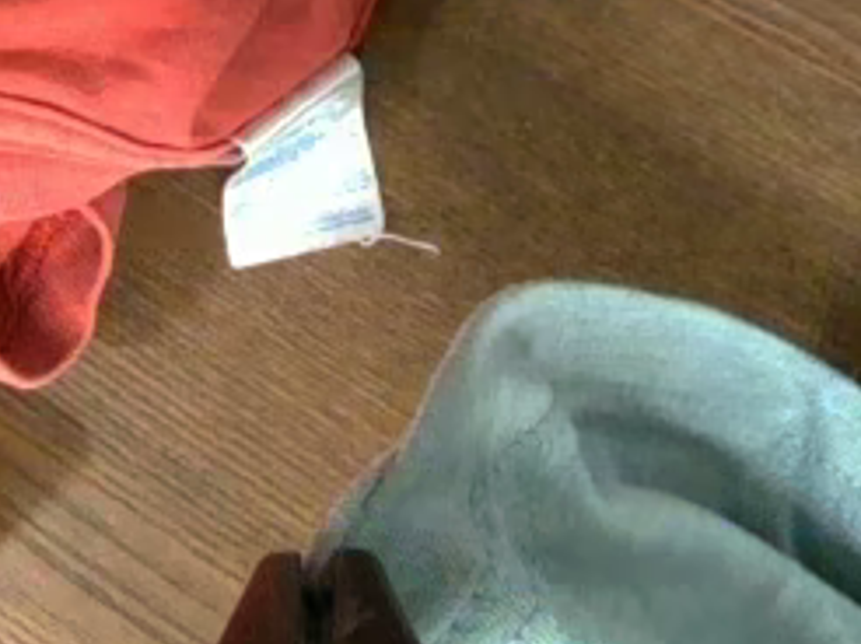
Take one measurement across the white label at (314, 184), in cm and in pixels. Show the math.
Actual span ≈ 3.2 cm
Opposite edges: (223, 222), (372, 161)
Span in the image = √((372 − 223)² + (222 − 161)²) = 161 px
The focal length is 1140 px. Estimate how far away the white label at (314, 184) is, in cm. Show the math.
Distance from the camera = focal length × actual span ÷ span in the image = 1140 × 3.2 ÷ 161 = 22.7 cm
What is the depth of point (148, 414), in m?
0.235
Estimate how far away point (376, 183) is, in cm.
22.8
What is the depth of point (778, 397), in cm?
19.6
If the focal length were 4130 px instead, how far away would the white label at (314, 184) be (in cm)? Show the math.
Distance from the camera = focal length × actual span ÷ span in the image = 4130 × 3.2 ÷ 161 = 82.1 cm
